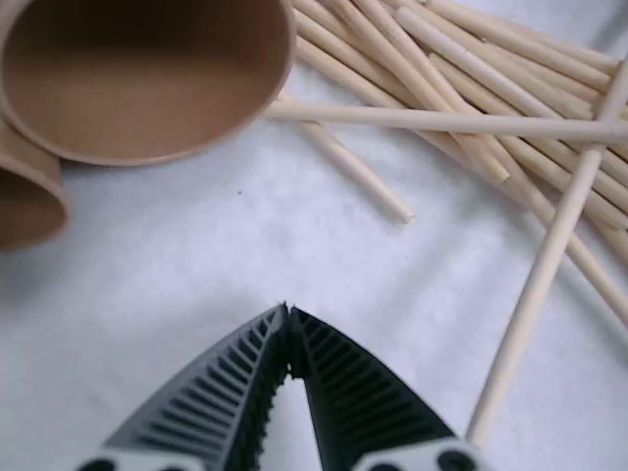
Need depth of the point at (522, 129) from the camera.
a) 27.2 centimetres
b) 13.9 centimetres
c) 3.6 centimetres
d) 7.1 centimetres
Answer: b)
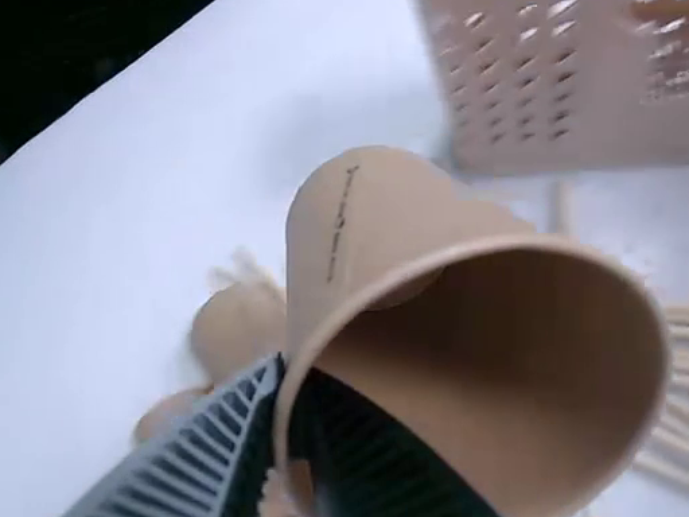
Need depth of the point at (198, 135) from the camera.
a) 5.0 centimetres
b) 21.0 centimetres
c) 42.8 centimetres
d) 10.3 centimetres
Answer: c)
